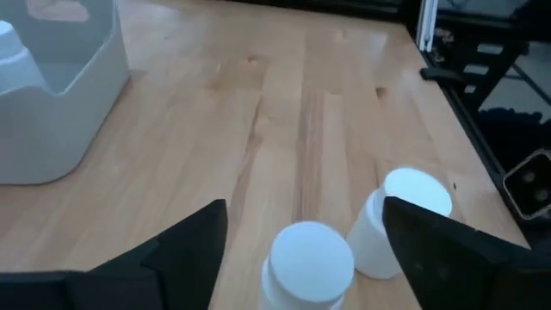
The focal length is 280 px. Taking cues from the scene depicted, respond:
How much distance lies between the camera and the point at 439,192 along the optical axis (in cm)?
14.8

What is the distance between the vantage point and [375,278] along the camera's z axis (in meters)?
0.186

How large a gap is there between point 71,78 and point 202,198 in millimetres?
221

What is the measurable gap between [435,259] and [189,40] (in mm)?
406

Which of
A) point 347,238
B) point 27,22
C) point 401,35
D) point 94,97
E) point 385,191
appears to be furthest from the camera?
point 401,35

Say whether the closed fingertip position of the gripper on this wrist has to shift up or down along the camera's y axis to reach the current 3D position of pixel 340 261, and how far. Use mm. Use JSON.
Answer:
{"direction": "down", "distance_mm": 25}

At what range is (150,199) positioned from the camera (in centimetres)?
21.1

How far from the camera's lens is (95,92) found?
0.241 meters

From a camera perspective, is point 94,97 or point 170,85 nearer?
point 94,97

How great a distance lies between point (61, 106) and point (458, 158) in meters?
0.343

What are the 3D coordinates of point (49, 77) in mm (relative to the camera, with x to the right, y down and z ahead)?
(-247, -88, 298)

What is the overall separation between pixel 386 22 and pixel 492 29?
186 millimetres

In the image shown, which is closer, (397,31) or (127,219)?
(127,219)

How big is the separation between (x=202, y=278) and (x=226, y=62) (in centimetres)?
32.3

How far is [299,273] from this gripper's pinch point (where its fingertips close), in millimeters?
28

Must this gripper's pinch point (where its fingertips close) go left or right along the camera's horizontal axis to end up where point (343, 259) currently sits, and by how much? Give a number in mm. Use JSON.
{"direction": "right", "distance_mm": 18}

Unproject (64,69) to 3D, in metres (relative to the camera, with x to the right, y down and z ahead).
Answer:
(-0.240, -0.100, 0.309)

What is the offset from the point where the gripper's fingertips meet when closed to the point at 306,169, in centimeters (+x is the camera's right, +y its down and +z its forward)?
(1.5, -0.9, 13.6)

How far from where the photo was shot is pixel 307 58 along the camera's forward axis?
0.385 metres

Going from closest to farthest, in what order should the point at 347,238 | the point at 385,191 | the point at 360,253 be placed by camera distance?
1. the point at 385,191
2. the point at 360,253
3. the point at 347,238

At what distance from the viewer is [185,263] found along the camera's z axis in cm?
7.0

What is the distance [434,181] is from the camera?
0.154m

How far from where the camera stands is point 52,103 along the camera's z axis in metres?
0.187

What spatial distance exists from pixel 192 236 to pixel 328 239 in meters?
0.070

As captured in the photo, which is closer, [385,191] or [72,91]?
[385,191]

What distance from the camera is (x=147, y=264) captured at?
5.9 cm

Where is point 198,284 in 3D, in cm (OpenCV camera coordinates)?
(-2.2, 3.5, 7.8)
